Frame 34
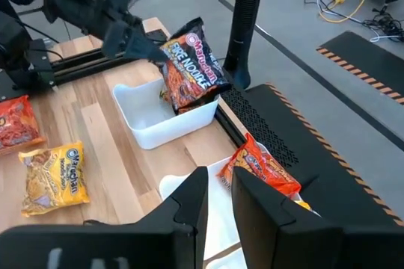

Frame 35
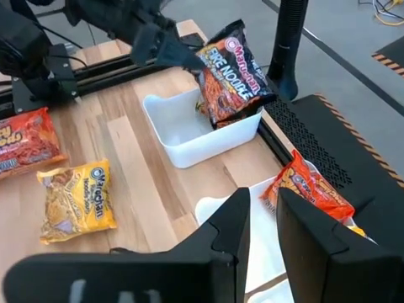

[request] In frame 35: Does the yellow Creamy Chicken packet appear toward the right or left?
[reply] left
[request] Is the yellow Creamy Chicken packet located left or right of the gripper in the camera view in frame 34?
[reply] left
